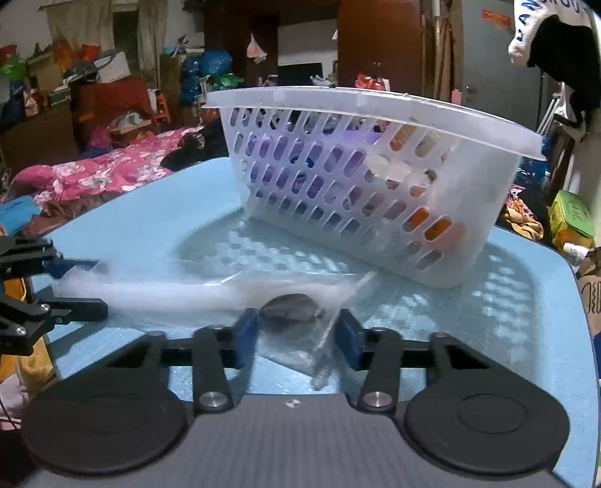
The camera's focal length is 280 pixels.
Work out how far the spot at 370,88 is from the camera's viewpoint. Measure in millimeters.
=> 2059
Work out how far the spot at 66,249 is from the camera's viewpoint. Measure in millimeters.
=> 245
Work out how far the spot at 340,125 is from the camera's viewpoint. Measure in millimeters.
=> 171
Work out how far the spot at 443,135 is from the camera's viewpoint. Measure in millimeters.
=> 133
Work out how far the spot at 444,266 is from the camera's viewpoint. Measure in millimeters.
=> 185
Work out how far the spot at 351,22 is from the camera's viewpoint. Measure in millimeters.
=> 1853
